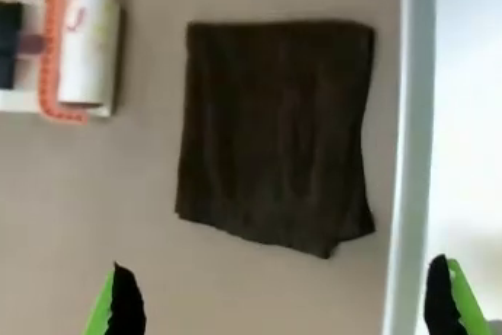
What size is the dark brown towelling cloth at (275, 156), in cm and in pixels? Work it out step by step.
True size ≈ 16.6 cm
Opposite edges: (275, 24), (275, 243)
Apparent size = 243 - 24 = 219 px
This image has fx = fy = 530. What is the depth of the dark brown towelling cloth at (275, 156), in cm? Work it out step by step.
Depth = focal length * true size / apparent size = 530 * 16.6 / 219 = 40.2 cm
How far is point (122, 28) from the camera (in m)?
0.494
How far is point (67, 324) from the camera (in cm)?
52.1
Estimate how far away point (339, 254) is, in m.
0.366
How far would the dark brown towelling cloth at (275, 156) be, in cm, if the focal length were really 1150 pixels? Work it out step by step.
Depth = focal length * true size / apparent size = 1150 * 16.6 / 219 = 87.2 cm
